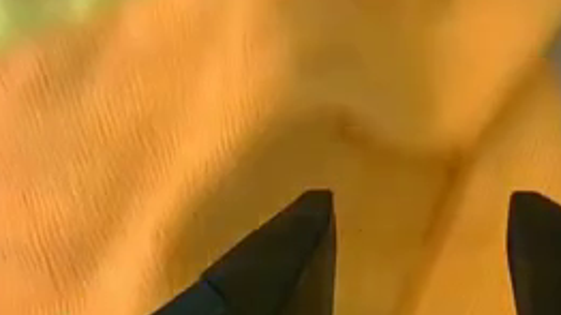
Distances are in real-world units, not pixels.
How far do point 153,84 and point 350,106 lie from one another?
0.199 feet

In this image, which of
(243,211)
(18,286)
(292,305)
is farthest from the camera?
(18,286)

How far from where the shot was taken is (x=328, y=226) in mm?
93

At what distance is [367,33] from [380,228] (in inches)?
2.52

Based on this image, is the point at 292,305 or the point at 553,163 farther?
the point at 553,163

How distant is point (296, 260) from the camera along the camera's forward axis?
0.08 metres

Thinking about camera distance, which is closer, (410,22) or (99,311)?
(99,311)

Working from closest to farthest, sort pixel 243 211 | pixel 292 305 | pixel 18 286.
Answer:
pixel 292 305 < pixel 243 211 < pixel 18 286

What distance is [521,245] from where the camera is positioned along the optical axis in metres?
0.10

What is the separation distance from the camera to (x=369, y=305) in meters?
0.22

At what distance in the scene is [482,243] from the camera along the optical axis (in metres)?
0.23

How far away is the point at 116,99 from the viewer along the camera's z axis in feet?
0.72

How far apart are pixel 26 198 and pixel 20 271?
22 mm

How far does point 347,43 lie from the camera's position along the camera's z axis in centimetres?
21.9

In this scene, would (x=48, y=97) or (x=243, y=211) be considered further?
(x=48, y=97)

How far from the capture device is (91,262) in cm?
21.8

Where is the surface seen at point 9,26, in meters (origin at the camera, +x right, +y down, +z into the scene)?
(-0.086, -0.042, 0.231)

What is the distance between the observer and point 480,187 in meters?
0.24

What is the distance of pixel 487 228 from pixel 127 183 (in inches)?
4.65

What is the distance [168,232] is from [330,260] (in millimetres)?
111

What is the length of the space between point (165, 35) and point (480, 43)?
10.8 cm

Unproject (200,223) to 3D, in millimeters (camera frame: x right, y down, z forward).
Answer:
(-21, 18, 198)

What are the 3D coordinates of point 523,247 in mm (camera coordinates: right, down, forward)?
(34, 13, 95)
